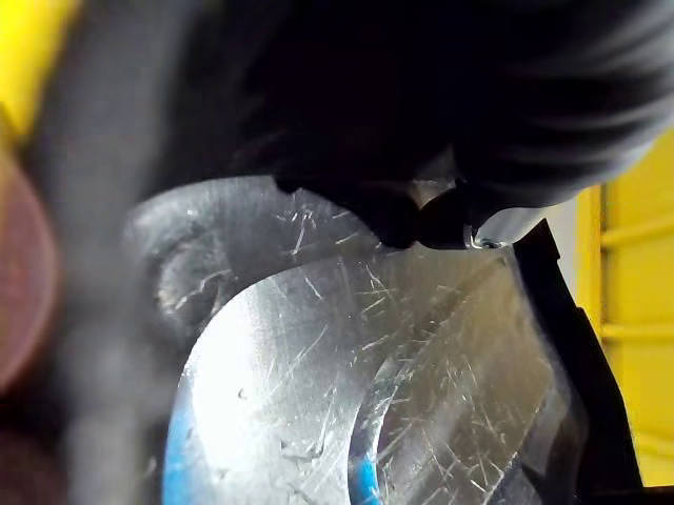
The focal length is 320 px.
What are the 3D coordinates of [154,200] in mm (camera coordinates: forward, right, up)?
(70, -41, 14)

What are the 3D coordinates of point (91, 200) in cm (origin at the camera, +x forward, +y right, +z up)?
(6.1, -4.8, 1.2)

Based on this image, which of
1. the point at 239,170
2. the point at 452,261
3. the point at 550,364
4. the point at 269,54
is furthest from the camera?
the point at 550,364

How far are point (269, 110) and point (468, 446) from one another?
0.132 meters

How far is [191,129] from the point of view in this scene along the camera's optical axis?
68mm

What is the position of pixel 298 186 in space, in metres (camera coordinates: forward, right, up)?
(0.094, -0.014, 0.022)

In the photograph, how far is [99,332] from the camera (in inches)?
2.37

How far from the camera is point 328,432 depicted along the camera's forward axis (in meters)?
0.090

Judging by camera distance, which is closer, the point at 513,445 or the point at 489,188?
the point at 489,188

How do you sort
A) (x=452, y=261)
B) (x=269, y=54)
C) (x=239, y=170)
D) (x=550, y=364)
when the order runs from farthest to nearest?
(x=550, y=364) → (x=452, y=261) → (x=239, y=170) → (x=269, y=54)

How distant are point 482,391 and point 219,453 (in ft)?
0.347

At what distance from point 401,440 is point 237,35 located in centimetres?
11.3

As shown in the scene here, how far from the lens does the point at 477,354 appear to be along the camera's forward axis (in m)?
0.137

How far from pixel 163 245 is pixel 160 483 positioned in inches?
1.98

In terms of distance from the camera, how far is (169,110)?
6.2 centimetres

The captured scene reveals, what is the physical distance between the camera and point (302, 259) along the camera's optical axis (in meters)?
0.092

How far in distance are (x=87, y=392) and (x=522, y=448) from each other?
0.517ft

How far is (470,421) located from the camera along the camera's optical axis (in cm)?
12.3

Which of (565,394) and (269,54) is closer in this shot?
(269,54)

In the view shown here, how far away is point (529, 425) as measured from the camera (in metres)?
0.147

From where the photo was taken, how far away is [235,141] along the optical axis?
8.1cm

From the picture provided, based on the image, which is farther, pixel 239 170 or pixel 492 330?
pixel 492 330
